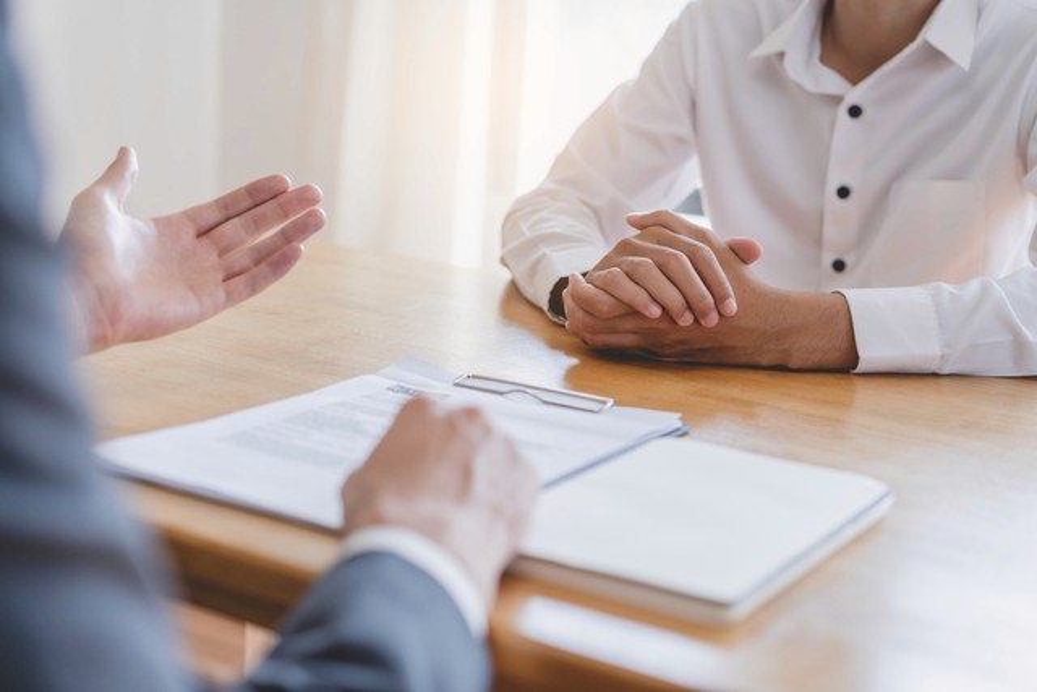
- how long the white paper document seen at <345, 436> is (centimetres)?
- about 32.0cm
